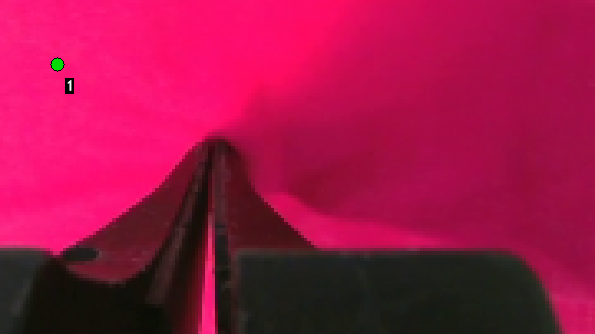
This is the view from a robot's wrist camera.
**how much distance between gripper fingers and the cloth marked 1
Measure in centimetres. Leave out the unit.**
5.0

